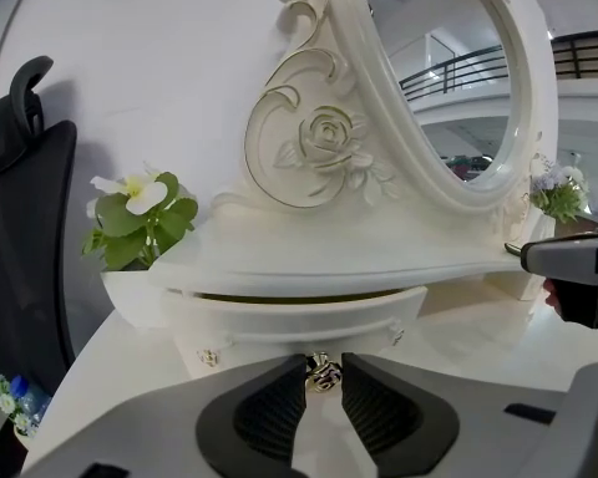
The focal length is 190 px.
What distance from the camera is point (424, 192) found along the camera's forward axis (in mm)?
233

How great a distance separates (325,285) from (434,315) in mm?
207

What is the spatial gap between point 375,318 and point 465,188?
0.936 ft

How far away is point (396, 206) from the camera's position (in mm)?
239

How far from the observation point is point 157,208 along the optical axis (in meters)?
0.118

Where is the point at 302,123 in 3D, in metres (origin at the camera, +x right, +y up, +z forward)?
(0.001, 0.119, 0.181)

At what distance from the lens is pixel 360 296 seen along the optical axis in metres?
0.111

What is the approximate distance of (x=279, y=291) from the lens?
10.1cm

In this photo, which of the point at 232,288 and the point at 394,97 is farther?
the point at 394,97

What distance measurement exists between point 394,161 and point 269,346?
0.806 feet

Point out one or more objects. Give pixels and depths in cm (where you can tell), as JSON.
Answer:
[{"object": "carved rose scroll", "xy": [322, 140], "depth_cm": 18.0}, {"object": "black chair", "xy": [9, 240]}, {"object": "drawer", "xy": [297, 315], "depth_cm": 9.3}, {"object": "oval mirror", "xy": [446, 77]}]

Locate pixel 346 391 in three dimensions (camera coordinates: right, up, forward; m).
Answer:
(0.025, -0.086, 0.083)

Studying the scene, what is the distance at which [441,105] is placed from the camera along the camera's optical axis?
2.221 meters

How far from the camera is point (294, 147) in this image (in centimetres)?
18.6

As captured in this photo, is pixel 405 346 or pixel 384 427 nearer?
pixel 384 427

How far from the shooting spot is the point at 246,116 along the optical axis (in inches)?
7.18

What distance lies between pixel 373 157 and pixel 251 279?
0.670ft

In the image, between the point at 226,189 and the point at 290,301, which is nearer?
the point at 290,301
